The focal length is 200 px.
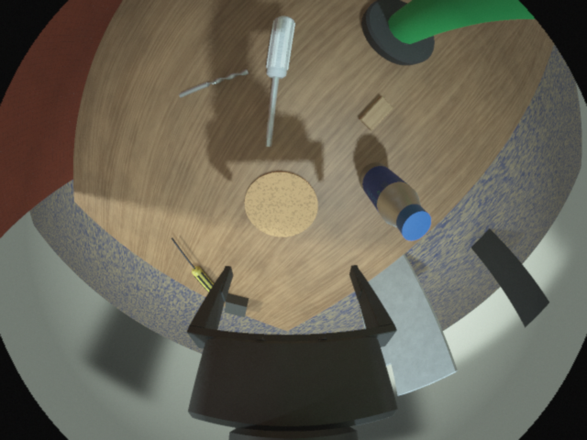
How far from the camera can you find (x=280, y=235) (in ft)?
0.928

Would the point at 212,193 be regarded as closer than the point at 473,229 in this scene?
Yes

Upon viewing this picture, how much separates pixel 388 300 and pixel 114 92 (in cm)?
170.4

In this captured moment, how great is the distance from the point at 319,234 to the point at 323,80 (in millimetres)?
207

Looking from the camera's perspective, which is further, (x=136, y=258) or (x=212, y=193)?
(x=136, y=258)

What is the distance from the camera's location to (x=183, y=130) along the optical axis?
0.204 m

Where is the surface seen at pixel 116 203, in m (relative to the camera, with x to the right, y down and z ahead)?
(-0.334, -0.030, 0.261)

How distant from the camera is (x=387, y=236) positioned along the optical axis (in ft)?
0.943

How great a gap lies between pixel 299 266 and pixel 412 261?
1.711 metres

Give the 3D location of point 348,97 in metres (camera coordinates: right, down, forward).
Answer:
(0.062, -0.138, 0.184)

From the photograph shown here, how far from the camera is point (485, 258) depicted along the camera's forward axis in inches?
50.68

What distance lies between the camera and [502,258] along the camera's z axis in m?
1.106

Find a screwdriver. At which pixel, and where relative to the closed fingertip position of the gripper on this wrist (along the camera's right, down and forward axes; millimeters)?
[278, 63], offset (-13, -198, -11)

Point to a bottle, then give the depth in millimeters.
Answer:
(394, 201), 157 millimeters

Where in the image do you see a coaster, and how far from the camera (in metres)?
[281,203], 0.255 metres

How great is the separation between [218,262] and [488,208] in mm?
2263

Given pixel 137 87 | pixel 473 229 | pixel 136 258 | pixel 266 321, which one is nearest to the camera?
pixel 137 87

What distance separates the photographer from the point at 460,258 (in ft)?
5.238

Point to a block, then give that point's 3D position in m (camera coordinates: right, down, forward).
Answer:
[376, 113], at (0.093, -0.120, 0.184)

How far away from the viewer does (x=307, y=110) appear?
0.640 ft

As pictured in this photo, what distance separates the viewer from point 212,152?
0.727 feet
